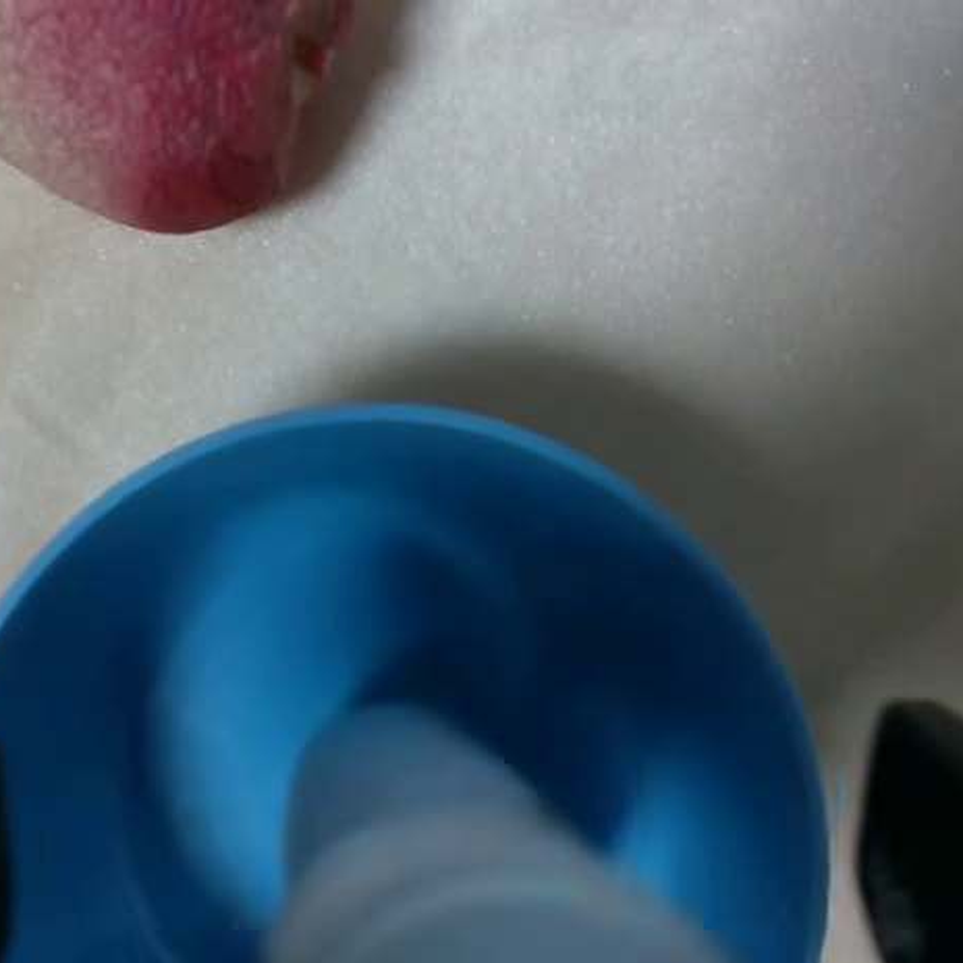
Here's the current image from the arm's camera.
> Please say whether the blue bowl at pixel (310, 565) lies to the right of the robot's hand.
Nope
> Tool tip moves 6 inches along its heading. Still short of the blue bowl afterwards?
Nope
